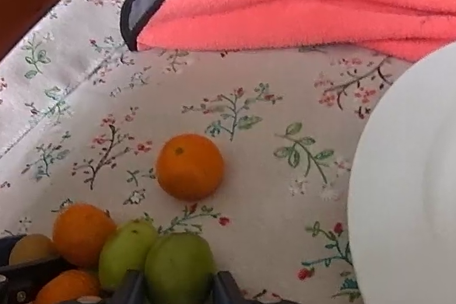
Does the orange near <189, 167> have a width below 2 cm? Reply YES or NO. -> NO
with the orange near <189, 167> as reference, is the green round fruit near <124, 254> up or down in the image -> Down
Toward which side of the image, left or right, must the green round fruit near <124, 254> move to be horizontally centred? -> Right
